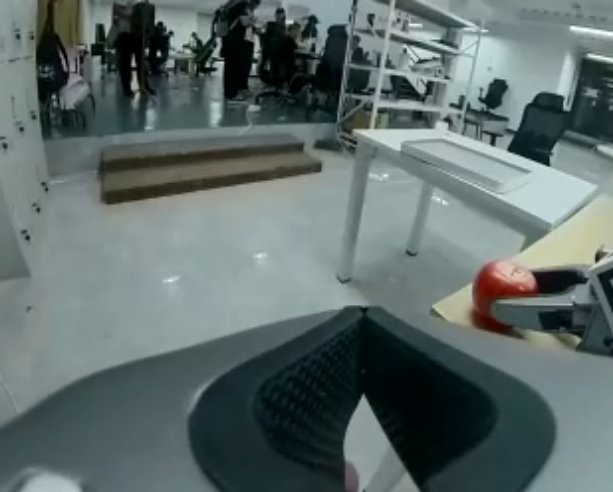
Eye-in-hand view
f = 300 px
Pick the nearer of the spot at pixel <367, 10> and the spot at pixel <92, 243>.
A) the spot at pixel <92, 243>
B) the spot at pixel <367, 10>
A)
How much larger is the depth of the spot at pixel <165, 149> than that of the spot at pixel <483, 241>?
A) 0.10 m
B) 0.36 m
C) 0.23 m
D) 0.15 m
B)
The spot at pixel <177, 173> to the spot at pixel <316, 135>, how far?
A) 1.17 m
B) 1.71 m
B)
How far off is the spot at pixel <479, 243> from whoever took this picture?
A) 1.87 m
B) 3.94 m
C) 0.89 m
A)
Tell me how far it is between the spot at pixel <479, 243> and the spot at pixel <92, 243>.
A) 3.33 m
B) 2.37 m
B)
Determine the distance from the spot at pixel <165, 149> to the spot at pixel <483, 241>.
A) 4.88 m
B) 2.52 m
B)
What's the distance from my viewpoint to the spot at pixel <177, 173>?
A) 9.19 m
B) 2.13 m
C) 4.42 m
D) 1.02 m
B)
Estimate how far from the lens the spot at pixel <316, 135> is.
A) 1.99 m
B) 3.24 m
B)
